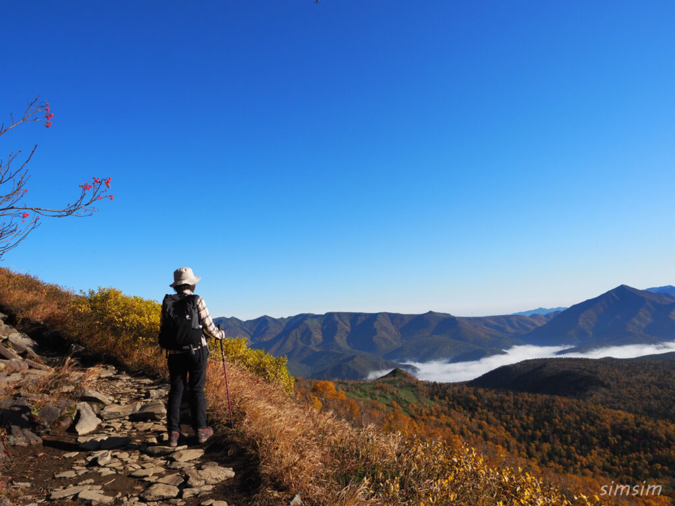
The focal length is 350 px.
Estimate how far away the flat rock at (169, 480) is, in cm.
481.6
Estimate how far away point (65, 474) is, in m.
4.852
